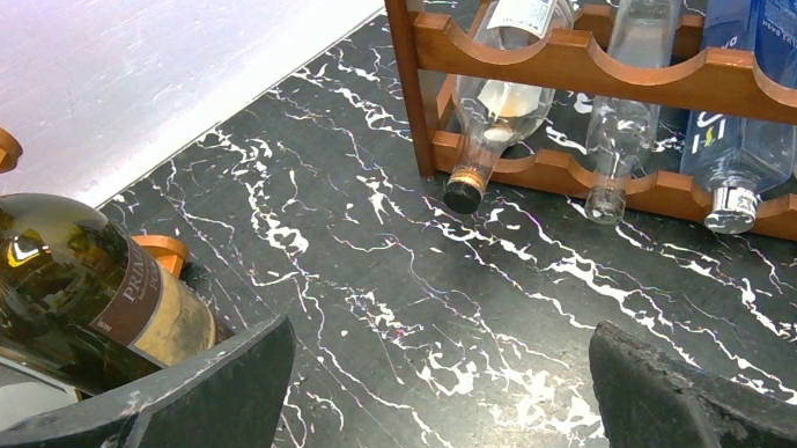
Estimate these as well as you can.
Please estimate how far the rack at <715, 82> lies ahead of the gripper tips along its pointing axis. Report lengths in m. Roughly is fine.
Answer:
0.20 m
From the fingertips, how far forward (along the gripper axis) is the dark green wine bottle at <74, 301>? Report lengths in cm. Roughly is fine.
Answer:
5 cm
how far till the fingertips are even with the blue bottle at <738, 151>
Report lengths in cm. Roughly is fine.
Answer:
22 cm
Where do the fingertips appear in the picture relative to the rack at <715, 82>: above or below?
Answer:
below
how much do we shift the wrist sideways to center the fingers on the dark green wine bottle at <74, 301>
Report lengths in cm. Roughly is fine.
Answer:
left: 16 cm
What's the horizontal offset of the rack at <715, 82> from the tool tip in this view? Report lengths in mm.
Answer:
right: 167 mm
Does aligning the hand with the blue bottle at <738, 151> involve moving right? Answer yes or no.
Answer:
yes
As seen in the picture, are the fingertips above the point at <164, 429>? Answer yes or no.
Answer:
yes
